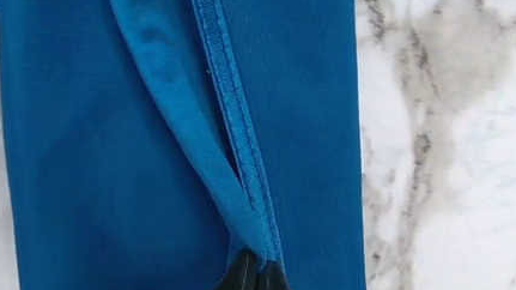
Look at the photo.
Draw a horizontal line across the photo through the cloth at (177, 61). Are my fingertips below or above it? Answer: below
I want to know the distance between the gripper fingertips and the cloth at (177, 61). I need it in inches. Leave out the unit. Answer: 2.7
